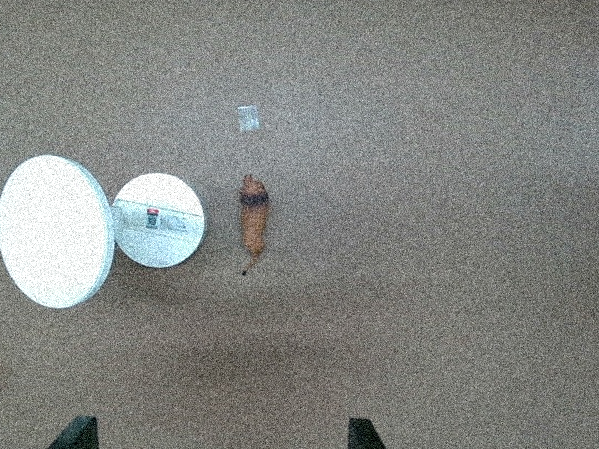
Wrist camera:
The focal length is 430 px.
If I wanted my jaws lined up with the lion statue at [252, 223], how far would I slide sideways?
11 millimeters right
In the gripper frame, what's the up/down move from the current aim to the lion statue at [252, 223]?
84 millimeters up
